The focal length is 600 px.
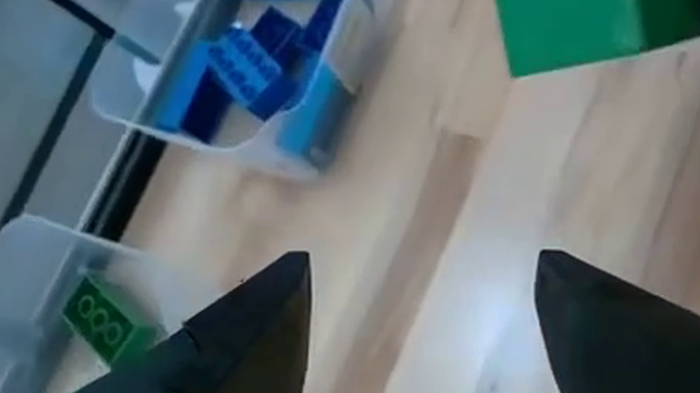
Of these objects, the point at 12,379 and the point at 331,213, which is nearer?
the point at 331,213

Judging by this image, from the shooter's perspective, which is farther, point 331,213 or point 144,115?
point 144,115

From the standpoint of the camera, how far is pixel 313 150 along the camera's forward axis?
1.195ft

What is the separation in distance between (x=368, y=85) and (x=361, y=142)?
0.040 m

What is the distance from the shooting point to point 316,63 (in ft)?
1.203

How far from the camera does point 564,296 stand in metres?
0.092

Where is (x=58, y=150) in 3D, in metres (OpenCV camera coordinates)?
(-0.880, -0.140, 1.820)

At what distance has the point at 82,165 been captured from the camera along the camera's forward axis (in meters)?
1.756

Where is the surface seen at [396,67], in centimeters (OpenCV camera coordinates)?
(3.0, -8.3, 38.2)

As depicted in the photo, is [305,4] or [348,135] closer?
[348,135]

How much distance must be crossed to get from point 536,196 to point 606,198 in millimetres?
36

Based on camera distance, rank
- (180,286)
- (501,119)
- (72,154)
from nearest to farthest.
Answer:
1. (501,119)
2. (180,286)
3. (72,154)

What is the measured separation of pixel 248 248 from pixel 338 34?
14.7 centimetres

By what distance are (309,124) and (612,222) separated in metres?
0.175

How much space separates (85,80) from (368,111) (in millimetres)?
1725

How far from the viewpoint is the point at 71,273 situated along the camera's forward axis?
41.5 cm

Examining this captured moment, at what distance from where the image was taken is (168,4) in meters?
0.426

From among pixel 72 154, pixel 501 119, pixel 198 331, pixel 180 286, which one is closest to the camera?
pixel 198 331

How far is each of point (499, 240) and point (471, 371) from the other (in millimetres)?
70

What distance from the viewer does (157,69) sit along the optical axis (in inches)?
17.04

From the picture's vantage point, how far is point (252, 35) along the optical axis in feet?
1.263

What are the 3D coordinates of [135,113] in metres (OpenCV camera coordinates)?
(-0.151, -0.059, 0.423)

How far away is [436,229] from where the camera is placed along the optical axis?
339mm
